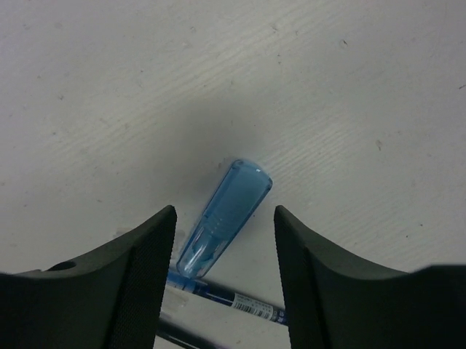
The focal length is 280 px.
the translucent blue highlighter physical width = 24 millimeters.
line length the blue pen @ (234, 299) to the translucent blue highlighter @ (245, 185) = 82 millimeters.
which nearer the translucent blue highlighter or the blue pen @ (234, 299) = The translucent blue highlighter.
